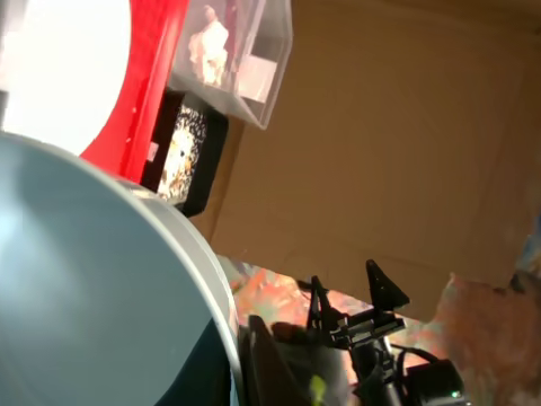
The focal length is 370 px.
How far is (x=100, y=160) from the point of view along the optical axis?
0.36 metres

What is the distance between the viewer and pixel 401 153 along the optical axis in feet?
3.15

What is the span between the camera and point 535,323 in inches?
91.39

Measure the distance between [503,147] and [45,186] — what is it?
3.423ft

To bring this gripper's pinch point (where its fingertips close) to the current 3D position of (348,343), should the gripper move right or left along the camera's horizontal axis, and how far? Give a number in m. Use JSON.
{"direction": "right", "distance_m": 0.110}

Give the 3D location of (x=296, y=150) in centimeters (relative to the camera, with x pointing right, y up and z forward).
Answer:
(6.8, 13.9, 98.3)

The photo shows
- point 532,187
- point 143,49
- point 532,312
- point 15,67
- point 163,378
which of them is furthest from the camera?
point 532,312

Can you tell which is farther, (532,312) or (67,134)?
(532,312)

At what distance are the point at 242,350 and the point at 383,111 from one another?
0.95 metres

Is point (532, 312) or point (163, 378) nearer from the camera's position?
point (163, 378)

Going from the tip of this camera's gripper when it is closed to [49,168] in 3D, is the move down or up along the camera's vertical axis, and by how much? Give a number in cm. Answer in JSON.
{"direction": "up", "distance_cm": 4.5}

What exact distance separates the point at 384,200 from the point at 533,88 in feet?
1.38

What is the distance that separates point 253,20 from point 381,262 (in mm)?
762

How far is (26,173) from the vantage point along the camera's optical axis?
112 millimetres

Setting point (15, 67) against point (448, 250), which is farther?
point (448, 250)

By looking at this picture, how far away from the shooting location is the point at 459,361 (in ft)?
7.86

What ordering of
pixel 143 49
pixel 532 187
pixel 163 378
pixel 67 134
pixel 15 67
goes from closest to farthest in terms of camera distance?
1. pixel 163 378
2. pixel 15 67
3. pixel 67 134
4. pixel 143 49
5. pixel 532 187

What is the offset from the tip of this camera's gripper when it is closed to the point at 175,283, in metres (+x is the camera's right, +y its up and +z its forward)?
(-0.022, 0.007, 0.023)

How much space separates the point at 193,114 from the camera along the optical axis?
0.58 meters

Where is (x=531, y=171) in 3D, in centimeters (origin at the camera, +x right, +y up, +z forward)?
(62.5, 7.5, 92.9)

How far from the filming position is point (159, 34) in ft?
1.30

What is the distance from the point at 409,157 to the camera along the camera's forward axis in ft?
3.14

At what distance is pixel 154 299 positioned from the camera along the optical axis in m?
0.12

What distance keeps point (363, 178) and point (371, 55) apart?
307mm

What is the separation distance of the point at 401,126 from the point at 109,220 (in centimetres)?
93.7

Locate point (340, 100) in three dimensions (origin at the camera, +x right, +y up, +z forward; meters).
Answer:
(0.178, 0.261, 0.955)

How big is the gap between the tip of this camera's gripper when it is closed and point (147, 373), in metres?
0.06
